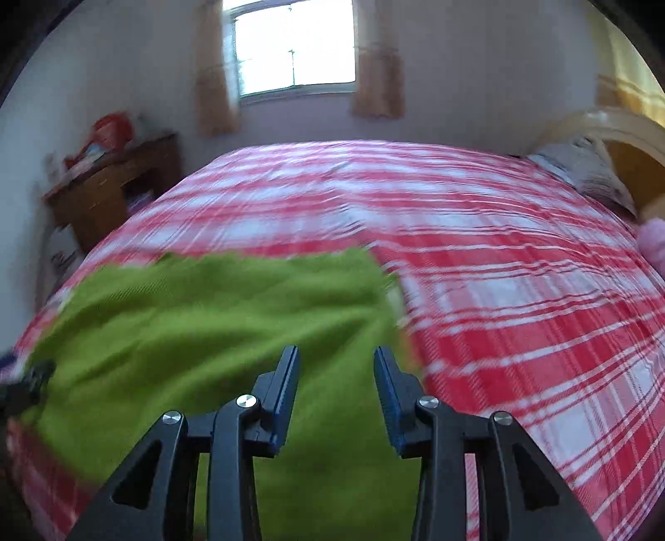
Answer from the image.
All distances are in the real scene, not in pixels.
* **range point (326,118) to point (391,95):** 51.0 centimeters
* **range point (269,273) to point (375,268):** 10.5 centimeters
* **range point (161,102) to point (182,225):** 208.8 centimeters
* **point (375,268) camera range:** 24.4 centimeters
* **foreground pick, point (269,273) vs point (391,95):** point (269,273)
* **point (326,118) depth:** 161.2 centimeters
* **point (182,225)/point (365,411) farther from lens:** point (182,225)
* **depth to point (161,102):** 134.0 centimeters
